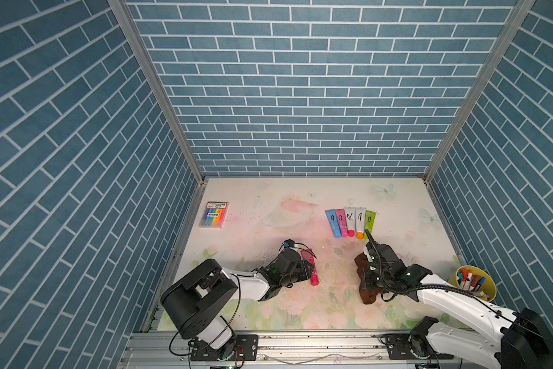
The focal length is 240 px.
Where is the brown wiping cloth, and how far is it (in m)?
(368, 296), 0.825 m
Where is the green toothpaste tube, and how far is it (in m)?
(370, 216), 1.074 m
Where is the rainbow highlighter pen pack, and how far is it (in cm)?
(213, 216), 105.7 cm
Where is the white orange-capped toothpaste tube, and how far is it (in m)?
(360, 212), 1.072 m
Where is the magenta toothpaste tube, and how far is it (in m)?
(340, 213), 1.087 m
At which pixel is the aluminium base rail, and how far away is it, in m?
(155, 361), 0.929 m
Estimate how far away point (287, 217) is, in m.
1.08
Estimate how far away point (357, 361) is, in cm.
73.3
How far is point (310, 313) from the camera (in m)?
0.82
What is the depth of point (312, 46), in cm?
80.2
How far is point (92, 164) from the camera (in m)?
0.63
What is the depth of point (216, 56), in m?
0.82
